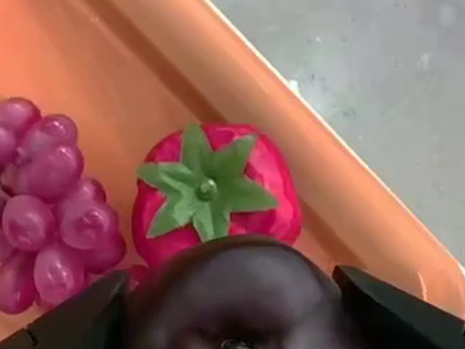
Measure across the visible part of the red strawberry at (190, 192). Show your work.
Actual span ≈ 5.5 cm
Opposite edges: (135, 202), (290, 176)
Span in pixels = sqrt((290 - 135)^2 + (202 - 176)^2) = 157 px
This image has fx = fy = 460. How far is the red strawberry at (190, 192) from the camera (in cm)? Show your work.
Distance from the camera = focal length * actual span / span in pixels = 460 * 5.5 / 157 = 16.1 cm
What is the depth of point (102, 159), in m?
0.206
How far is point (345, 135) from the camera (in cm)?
113.5
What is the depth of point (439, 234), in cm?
114.7
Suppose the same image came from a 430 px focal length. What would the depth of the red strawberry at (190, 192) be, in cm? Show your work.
Distance from the camera = focal length * actual span / span in pixels = 430 * 5.5 / 157 = 15.1 cm
